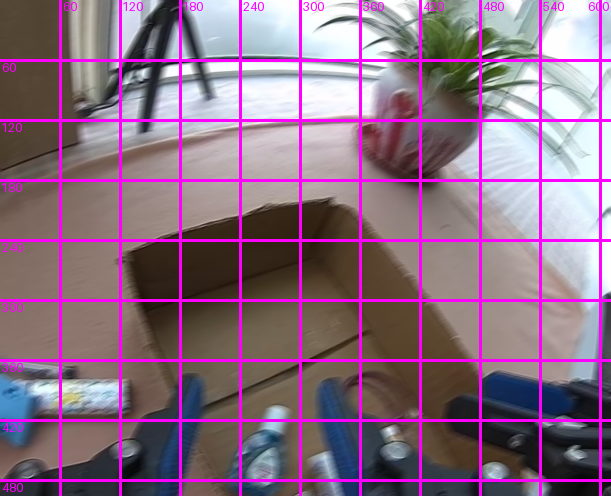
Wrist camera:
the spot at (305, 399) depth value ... 212 mm
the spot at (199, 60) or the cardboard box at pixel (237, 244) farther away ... the spot at (199, 60)
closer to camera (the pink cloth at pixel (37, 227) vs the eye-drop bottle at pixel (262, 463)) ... the eye-drop bottle
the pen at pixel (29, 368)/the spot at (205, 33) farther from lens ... the spot at (205, 33)
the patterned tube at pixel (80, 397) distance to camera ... 156 mm
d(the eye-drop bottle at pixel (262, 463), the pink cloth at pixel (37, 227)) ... 265 mm
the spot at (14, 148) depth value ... 263 mm
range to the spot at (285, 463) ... 177 mm
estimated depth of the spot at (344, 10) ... 636 mm
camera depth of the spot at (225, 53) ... 539 mm
